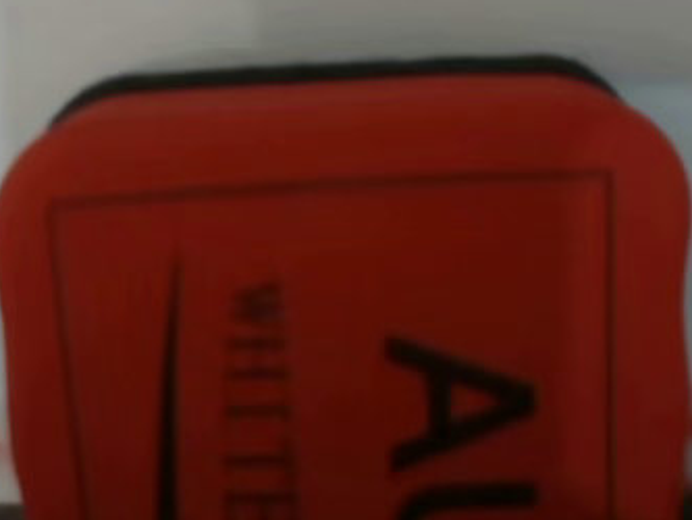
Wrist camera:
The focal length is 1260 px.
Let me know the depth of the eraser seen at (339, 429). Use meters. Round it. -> 0.09 meters
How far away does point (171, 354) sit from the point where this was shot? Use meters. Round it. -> 0.09 meters
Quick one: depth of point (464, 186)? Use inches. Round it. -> 4 inches
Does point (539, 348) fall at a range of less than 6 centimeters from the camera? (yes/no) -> no
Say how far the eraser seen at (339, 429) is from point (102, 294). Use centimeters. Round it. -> 2 centimeters
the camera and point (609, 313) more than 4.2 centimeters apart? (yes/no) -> yes
